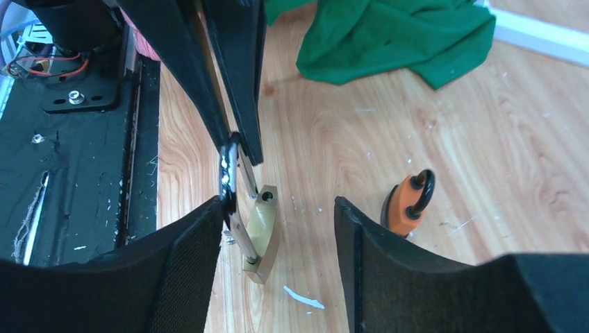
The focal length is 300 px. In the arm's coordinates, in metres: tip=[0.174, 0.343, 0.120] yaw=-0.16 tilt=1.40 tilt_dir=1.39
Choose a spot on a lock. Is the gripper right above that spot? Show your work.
Lock: at (260, 228)
Going straight down, the gripper lands at: (275, 255)
Error right in the picture ≈ -0.010 m
Error up in the picture ≈ -0.001 m
Picture right, in the arm's axes = (cos(yaw), sin(yaw)) = (cos(-0.16), sin(-0.16)) = (0.987, -0.159)
Picture up, in the arm's axes = (-sin(yaw), cos(yaw)) = (0.159, 0.987)
Move = error right * picture right + error up * picture up = -0.010 * (0.987, -0.159) + (-0.001) * (0.159, 0.987) = (-0.010, 0.001) m
Goal = tip + move = (0.174, 0.343) + (-0.010, 0.001) = (0.164, 0.344) m
Length of the move = sqrt((-0.010)^2 + 0.001^2) = 0.010 m
Lined up (within 0.02 m)? 0.010 < 0.02, so yes
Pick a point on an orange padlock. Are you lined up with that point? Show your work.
Orange padlock: at (410, 195)
Going straight down, the gripper lands at: (275, 255)
Error right in the picture ≈ 0.101 m
Error up in the picture ≈ 0.035 m
Picture right, in the arm's axes = (cos(yaw), sin(yaw)) = (cos(-0.16), sin(-0.16)) = (0.987, -0.159)
Picture up, in the arm's axes = (-sin(yaw), cos(yaw)) = (0.159, 0.987)
Move = error right * picture right + error up * picture up = 0.101 * (0.987, -0.159) + 0.035 * (0.159, 0.987) = (0.105, 0.018) m
Goal = tip + move = (0.174, 0.343) + (0.105, 0.018) = (0.279, 0.361) m
Length of the move = sqrt(0.105^2 + 0.018^2) = 0.107 m
Lined up (within 0.02 m)? 0.107 >= 0.02, so no
